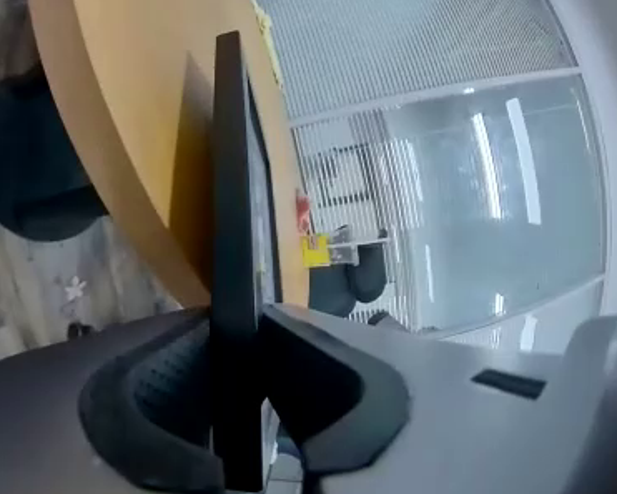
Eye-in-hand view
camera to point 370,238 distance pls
85.8 centimetres
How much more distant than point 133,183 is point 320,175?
99.0 centimetres
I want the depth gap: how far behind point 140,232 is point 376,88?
86.3 centimetres
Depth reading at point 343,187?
107.5 centimetres
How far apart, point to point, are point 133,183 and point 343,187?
105.3 centimetres
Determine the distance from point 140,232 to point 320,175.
102.7 centimetres
